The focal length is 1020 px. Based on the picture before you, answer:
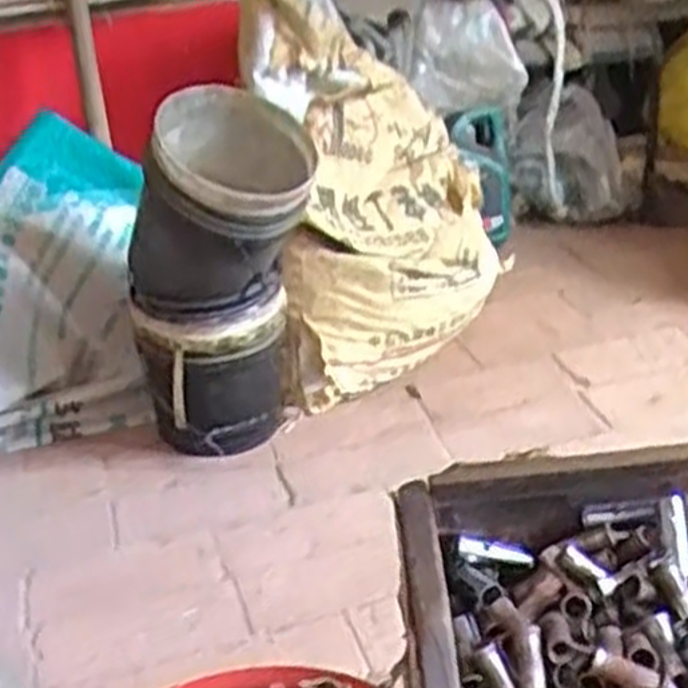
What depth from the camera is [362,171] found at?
5.807 ft

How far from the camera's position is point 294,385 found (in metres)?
1.613

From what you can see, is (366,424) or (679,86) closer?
(366,424)

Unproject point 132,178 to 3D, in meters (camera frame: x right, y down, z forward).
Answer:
(-0.338, -0.265, 1.642)

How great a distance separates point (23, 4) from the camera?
5.244 ft

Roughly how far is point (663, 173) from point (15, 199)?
1427 mm

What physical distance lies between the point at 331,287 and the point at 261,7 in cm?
44.4

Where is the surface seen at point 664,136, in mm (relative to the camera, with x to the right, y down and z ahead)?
(750, -484, 2378)

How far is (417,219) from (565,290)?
1.275 feet

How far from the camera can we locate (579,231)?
2269 mm

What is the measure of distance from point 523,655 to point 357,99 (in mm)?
1441

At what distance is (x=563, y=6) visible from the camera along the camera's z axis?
6.836 feet

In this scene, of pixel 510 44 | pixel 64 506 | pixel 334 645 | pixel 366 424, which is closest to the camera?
pixel 334 645

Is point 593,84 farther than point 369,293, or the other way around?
point 593,84

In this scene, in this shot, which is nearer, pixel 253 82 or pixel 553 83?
pixel 253 82

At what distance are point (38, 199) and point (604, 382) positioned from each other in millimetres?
937

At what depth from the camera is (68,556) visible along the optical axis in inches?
52.51

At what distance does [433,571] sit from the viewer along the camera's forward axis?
404mm

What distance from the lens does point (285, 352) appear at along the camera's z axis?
1621mm

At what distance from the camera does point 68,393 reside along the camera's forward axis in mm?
1589

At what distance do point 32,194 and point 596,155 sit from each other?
1319 mm

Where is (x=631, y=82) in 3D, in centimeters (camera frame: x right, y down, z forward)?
(63.2, -57.6, 223.8)

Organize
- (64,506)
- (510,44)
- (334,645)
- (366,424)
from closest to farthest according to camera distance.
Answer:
(334,645) < (64,506) < (366,424) < (510,44)
